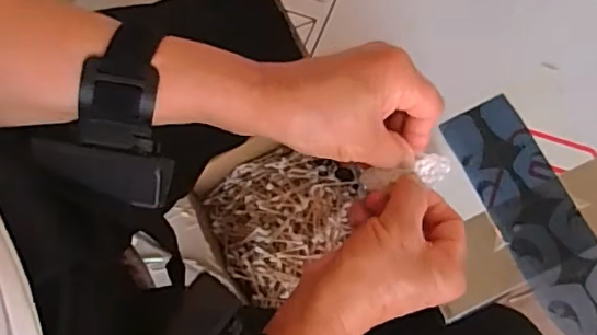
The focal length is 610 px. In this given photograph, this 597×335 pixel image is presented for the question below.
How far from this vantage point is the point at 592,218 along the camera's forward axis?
16.75 inches

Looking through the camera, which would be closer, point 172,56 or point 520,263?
point 172,56

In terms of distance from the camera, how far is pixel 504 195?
439 millimetres

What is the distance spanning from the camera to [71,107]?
1.063ft

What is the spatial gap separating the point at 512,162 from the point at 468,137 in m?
0.04

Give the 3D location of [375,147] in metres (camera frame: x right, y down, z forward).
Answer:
(0.043, -0.011, 0.343)

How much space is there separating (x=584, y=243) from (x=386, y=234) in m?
0.18

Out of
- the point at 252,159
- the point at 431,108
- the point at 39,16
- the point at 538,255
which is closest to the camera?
the point at 39,16

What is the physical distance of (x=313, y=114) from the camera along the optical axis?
1.057 feet

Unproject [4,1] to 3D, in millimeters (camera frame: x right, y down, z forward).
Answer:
(-136, -78, 302)

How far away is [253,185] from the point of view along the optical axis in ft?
2.97

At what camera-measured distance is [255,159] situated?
0.92 meters

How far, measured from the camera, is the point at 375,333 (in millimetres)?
419

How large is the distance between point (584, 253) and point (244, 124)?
10.22 inches

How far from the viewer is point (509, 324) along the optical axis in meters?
0.48

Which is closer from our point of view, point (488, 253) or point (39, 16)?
point (39, 16)

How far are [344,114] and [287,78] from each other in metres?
0.04

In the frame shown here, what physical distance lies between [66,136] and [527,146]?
1.027ft

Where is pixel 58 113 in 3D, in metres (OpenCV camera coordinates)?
(-0.120, -0.028, 0.327)

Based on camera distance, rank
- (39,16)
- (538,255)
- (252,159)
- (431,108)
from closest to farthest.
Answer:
(39,16) → (431,108) → (538,255) → (252,159)

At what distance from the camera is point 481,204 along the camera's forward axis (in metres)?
0.44

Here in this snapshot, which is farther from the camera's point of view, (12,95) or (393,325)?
(393,325)

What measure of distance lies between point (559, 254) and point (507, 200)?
0.170 feet
